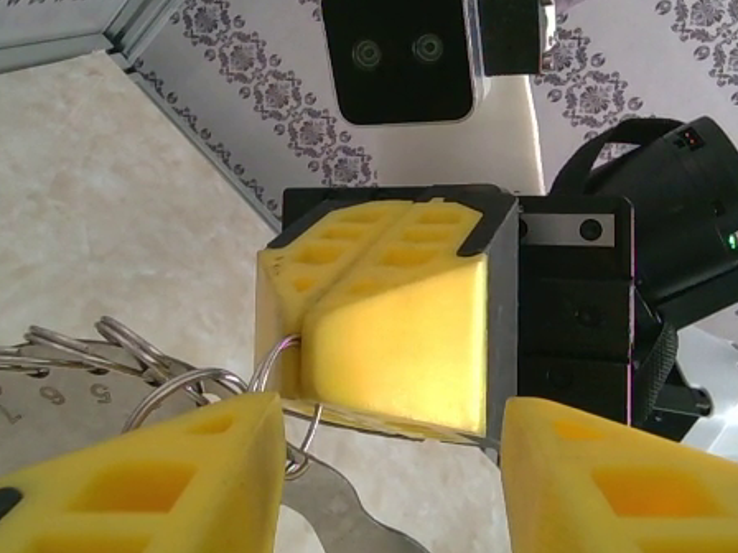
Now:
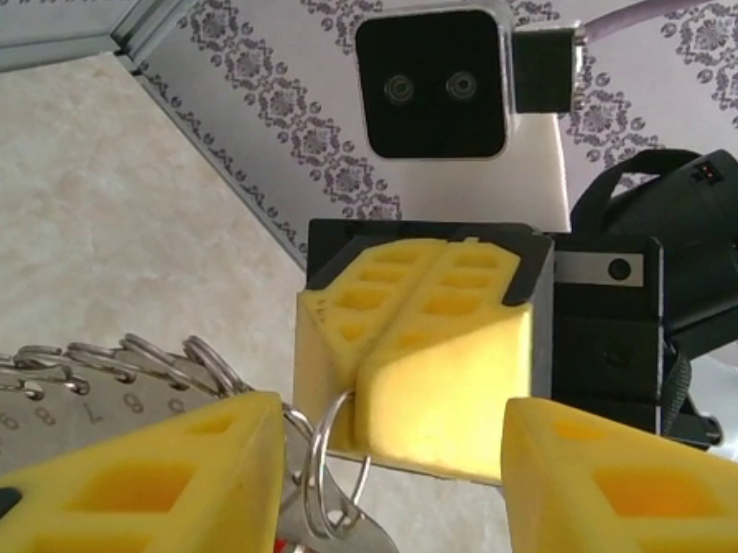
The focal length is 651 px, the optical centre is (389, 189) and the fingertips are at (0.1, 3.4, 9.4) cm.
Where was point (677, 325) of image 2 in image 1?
[662, 293]
